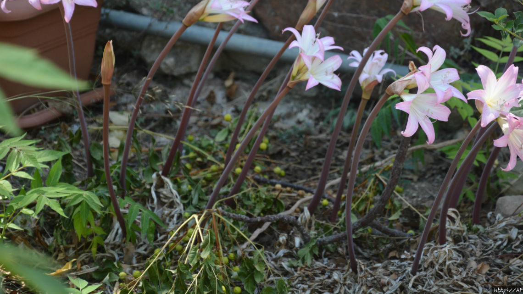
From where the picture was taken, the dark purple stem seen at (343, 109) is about 1.24 m away.
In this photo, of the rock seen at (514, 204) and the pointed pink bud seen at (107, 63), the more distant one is the rock.
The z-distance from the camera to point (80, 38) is 1.73 m.
